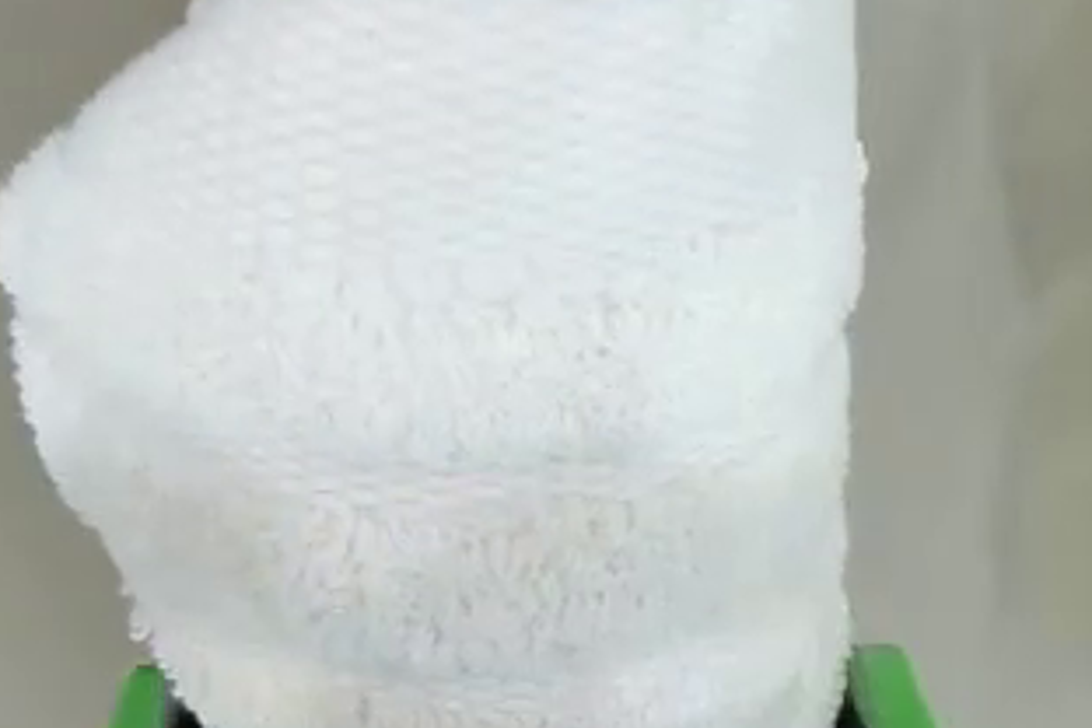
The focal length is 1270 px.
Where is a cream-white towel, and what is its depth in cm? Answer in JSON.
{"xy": [435, 281], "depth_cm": 8.8}
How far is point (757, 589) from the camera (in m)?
0.107
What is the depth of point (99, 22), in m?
0.132
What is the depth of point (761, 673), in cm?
11.1
